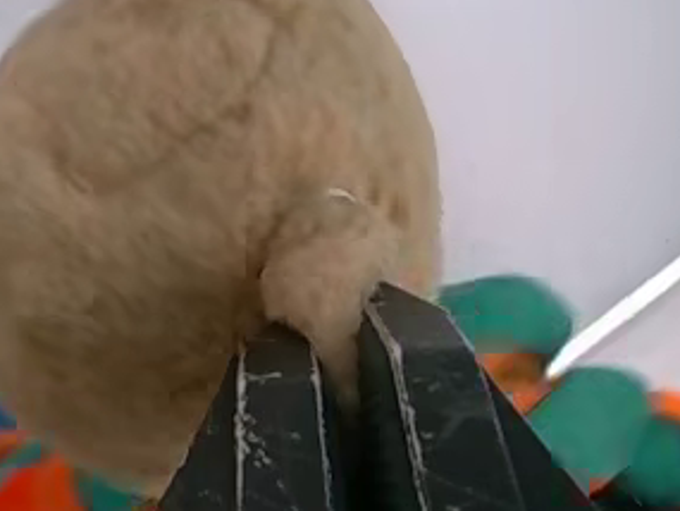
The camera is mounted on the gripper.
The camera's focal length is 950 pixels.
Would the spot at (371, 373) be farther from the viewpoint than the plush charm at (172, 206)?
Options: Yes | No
No
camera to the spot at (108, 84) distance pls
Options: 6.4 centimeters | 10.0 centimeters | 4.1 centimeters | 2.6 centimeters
10.0 centimeters
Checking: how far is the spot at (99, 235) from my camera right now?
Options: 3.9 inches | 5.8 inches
3.9 inches
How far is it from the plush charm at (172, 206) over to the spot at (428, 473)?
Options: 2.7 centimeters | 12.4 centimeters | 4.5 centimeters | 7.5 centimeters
4.5 centimeters
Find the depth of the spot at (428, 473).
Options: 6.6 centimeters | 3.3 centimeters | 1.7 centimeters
6.6 centimeters
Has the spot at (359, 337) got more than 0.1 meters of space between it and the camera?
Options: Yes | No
No
